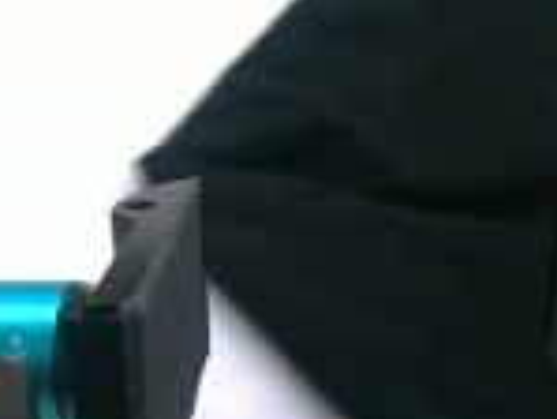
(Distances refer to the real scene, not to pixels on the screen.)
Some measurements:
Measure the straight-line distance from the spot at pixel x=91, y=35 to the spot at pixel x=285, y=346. About 0.107 m
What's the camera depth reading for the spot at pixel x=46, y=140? About 0.203 m
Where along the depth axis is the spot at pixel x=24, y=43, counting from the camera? About 0.223 m
